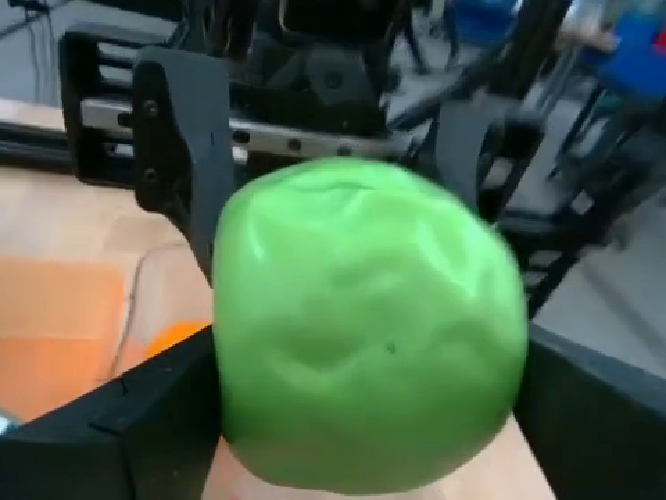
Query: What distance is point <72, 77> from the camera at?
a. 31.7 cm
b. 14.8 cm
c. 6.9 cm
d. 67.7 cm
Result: b.
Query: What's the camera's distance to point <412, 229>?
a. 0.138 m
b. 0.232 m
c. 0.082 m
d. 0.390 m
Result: c.
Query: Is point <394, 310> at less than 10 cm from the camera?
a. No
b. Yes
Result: b.
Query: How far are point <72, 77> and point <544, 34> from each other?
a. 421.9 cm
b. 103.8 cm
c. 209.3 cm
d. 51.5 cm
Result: d.
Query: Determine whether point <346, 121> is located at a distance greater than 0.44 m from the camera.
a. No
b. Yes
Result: a.
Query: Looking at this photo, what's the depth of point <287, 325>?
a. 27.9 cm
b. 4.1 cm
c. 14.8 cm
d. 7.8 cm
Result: d.
